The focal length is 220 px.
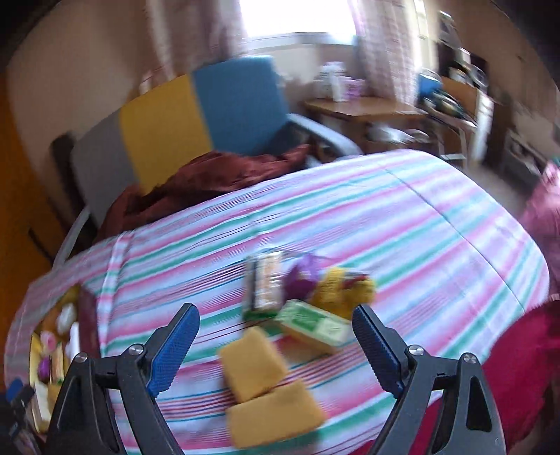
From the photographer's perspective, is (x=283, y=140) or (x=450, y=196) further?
(x=283, y=140)

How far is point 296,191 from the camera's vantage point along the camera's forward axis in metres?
0.430

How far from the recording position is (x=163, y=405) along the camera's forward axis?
0.181 meters

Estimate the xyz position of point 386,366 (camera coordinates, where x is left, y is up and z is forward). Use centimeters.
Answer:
(-4.4, -4.8, 6.7)

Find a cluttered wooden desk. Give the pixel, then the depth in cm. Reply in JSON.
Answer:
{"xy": [368, 104], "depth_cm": 85.8}

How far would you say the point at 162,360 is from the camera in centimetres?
6.9

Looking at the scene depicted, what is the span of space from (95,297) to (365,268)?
509 millimetres

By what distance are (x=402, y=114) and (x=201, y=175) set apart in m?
0.909

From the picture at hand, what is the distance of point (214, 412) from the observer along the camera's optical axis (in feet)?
0.573

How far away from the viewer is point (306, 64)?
0.943 metres

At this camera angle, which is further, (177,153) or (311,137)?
(177,153)

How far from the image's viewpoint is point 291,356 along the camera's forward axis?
21.7cm

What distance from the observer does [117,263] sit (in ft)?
1.295

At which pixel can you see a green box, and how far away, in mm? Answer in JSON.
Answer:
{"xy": [315, 327], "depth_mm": 206}

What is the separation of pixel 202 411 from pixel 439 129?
6.107 feet

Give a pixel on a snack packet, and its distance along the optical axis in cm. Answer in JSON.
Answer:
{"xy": [267, 281], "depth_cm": 27.4}

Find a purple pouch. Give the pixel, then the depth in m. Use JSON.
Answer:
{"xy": [302, 280], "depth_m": 0.242}

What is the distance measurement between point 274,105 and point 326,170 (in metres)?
0.583

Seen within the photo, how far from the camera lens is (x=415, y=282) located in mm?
242

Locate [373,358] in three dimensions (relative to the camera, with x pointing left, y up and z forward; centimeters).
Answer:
(-4.4, -5.2, 8.0)

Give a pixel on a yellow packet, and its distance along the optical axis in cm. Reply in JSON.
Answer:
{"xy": [341, 286], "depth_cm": 22.0}

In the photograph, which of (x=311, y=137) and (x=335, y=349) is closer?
(x=335, y=349)
